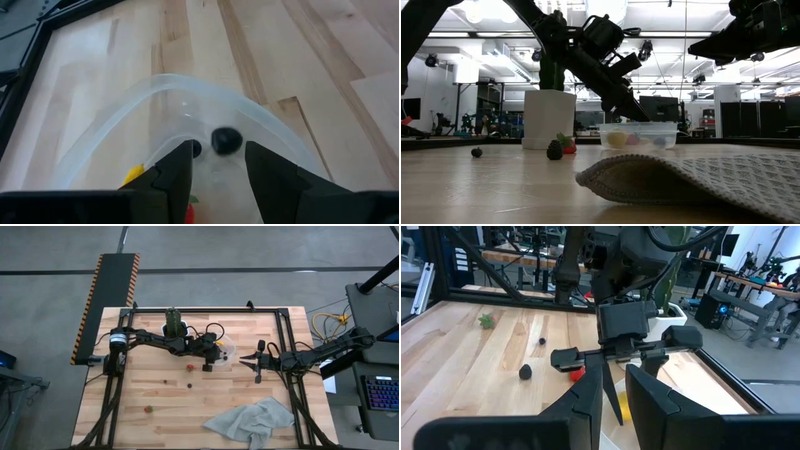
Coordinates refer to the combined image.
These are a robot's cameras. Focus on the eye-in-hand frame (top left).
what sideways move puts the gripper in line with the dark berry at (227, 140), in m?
The lateral offset of the dark berry at (227, 140) from the gripper fingertips is 0.010 m to the right.
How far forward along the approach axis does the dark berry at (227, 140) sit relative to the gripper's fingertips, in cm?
Along the gripper's pointing direction, the dark berry at (227, 140) lies ahead of the fingertips by 4.7 cm.
